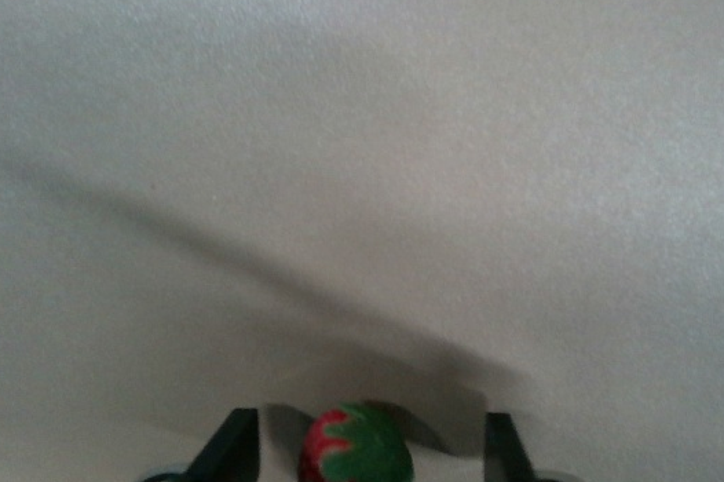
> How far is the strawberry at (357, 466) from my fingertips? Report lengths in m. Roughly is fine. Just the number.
0.03
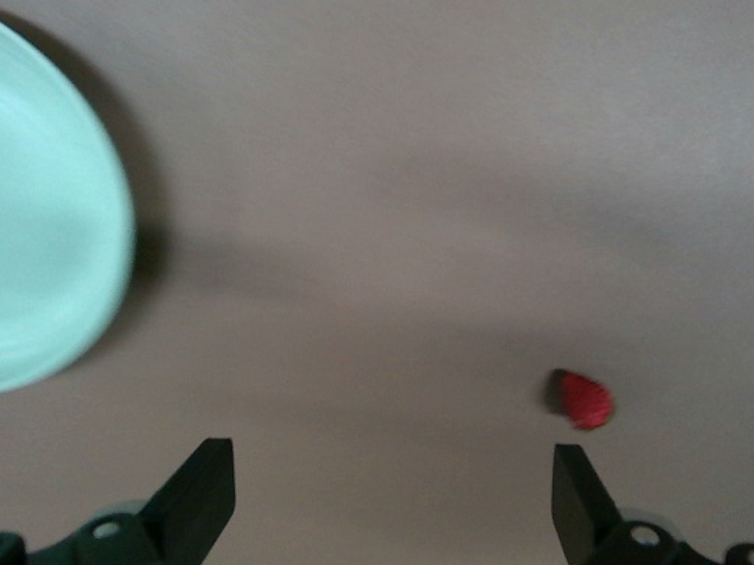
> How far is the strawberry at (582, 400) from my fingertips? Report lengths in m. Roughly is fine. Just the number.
0.20
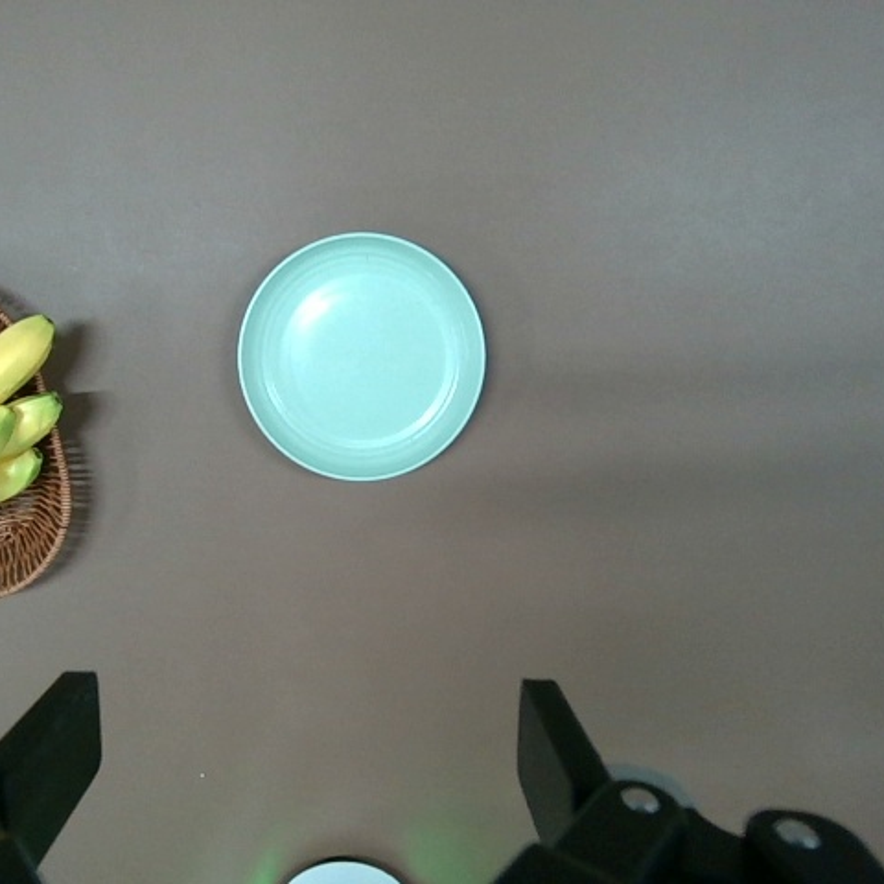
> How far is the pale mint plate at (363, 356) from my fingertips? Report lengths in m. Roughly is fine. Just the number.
0.45
